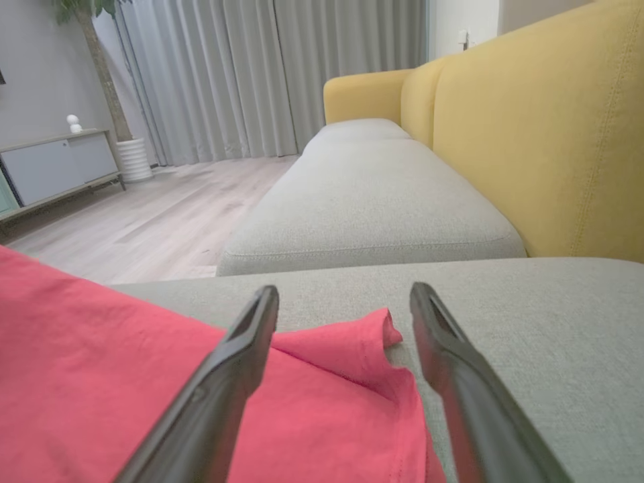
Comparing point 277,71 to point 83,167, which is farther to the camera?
point 277,71

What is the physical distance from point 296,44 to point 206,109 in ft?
3.781

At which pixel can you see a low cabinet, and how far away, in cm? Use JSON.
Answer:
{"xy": [11, 175], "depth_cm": 197.0}

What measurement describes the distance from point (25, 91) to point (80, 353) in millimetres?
3165

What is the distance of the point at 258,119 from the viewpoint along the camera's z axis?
3664mm

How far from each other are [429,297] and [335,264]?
1.529 feet

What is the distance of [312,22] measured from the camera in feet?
10.737

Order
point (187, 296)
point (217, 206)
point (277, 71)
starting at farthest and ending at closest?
point (277, 71), point (217, 206), point (187, 296)

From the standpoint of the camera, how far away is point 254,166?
10.707ft

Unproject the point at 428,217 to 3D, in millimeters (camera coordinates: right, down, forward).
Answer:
(191, -44, 589)

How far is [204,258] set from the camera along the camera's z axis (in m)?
1.431

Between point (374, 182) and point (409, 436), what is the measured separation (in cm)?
66.7

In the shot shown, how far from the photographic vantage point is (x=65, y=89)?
2784 mm

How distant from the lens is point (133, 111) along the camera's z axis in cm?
358.6

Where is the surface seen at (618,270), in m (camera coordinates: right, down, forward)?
(0.341, 0.032, 0.352)

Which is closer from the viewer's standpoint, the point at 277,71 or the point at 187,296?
the point at 187,296

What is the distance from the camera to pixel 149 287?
43.2 centimetres

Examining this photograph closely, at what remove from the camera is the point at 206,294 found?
0.386m
